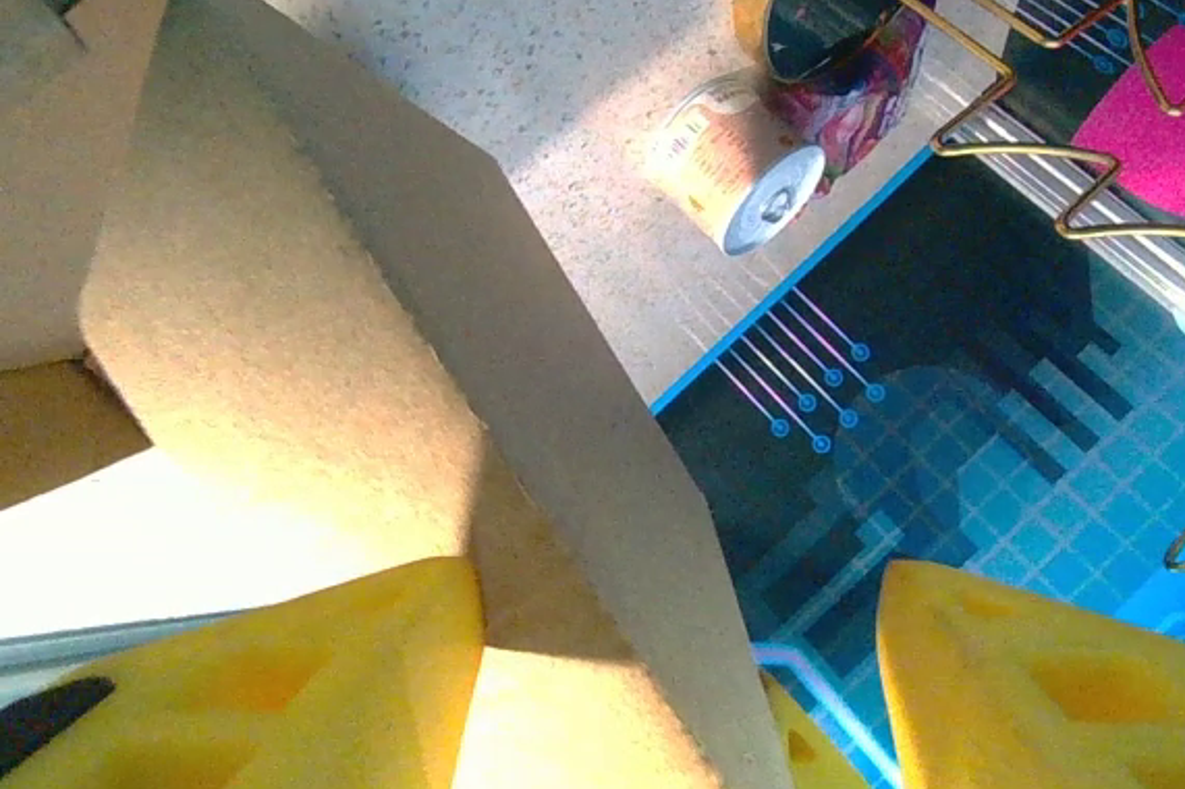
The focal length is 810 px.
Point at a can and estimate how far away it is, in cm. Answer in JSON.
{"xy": [731, 162], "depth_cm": 40.4}
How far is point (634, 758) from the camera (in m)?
0.09
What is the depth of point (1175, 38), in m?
0.41
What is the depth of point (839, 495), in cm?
77.9
